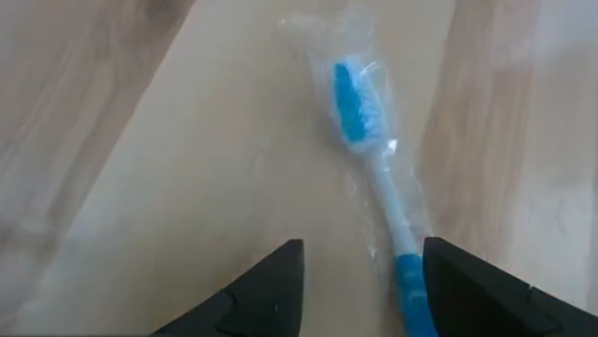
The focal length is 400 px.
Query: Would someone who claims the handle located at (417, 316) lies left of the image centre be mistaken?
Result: yes
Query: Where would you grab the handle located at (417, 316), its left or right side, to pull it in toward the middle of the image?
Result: left
